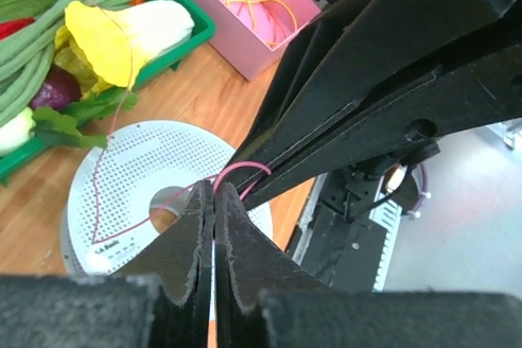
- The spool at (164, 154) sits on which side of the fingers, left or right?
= left
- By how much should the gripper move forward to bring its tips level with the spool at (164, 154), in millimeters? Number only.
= 193
